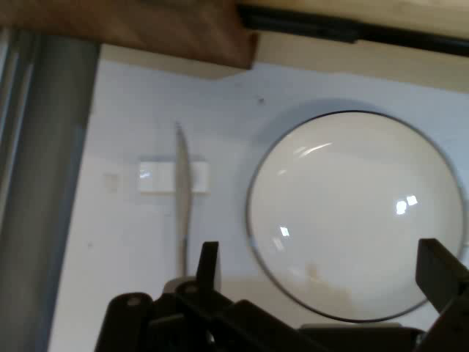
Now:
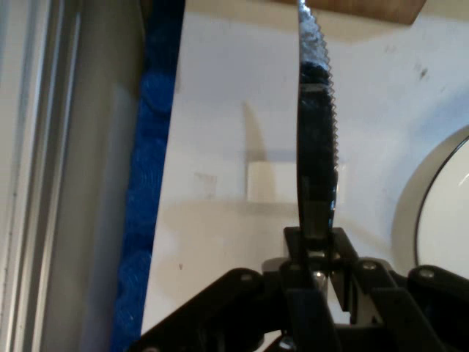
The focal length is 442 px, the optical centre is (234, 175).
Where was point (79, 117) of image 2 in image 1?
[29, 139]
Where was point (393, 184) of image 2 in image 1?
[242, 179]
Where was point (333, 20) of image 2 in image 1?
[201, 64]
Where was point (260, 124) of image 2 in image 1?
[151, 137]
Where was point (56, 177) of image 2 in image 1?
[5, 184]
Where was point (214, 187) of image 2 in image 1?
[117, 184]
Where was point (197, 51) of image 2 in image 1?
[108, 85]
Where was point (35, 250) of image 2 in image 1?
out of view
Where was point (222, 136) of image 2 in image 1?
[124, 146]
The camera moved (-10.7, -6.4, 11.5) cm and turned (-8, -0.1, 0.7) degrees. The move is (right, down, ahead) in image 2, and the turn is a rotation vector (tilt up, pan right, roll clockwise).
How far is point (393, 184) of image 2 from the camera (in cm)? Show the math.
Same point in image 1: (242, 179)
Lens distortion: small
With the camera's turn undone = (242, 179) rotated by (8, 0.1, -0.7) degrees = (243, 117)
Shift in x = 243 - 393 = -150 px
Pixels from centre = 243 - 234 = 9 px
Depth = (focal length · move right - pixels from centre · move ahead) / shift = (442 · (-10.7) - 9 · 11.5) / (-150) = (-4729.4 - 103.5) / (-150) = -4832.9 / (-150) = 32.2 cm
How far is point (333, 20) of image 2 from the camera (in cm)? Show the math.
Same point in image 1: (201, 64)
Lens distortion: small
With the camera's turn undone = (201, 64) rotated by (8, 0.1, -0.7) degrees = (198, -4)
Shift in x = 198 - 333 = -135 px
Pixels from centre = 198 - 234 = -36 px
Depth = (focal length · move right - pixels from centre · move ahead) / shift = (442 · (-10.7) - (-36) · 11.5) / (-135) = (-4729.4 - (-414)) / (-135) = -4315.4 / (-135) = 32.0 cm
